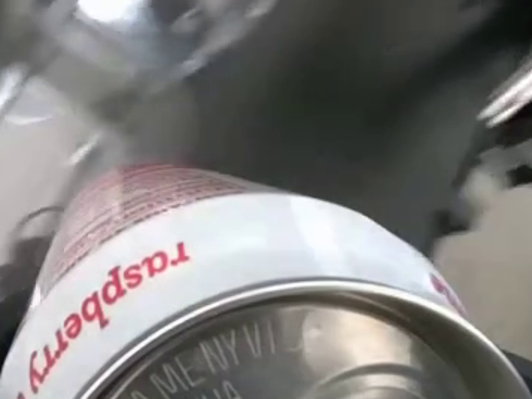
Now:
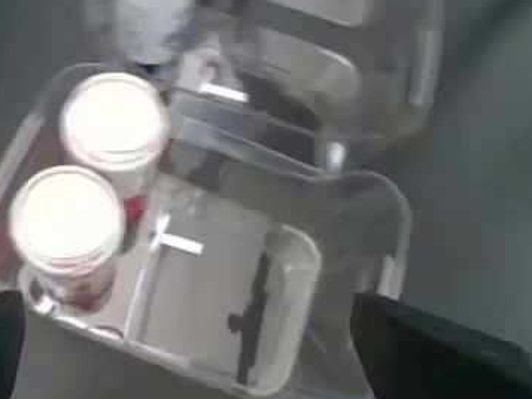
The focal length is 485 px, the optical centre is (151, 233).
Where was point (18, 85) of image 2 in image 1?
out of view
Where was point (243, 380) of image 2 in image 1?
out of view
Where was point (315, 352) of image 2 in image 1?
out of view
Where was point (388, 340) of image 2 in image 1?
on the gripper
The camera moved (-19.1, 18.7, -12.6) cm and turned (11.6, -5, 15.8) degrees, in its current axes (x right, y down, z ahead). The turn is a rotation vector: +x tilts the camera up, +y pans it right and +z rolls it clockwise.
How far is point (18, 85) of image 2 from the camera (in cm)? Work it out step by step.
In image 1: out of view, so can't triangulate
Depth by eye ~ 42.4 cm
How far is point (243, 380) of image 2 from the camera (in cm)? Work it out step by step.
In image 1: out of view, so can't triangulate
Depth by eye ~ 37.1 cm
